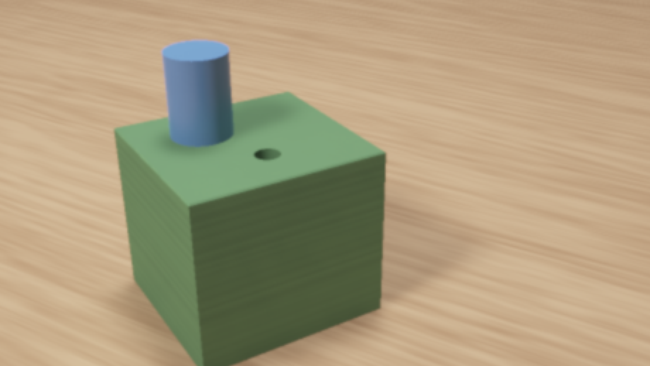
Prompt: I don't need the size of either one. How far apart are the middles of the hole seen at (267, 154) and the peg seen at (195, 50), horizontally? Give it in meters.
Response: 0.027m

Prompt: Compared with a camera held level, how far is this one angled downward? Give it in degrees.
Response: 27°

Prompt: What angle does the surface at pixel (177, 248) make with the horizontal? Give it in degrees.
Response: 90°

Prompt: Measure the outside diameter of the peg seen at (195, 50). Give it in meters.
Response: 0.020m

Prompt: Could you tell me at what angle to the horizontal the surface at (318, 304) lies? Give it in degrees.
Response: 90°

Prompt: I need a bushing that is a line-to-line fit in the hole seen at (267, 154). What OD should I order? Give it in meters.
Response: 0.008m

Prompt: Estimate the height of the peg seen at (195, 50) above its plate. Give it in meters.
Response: 0.028m

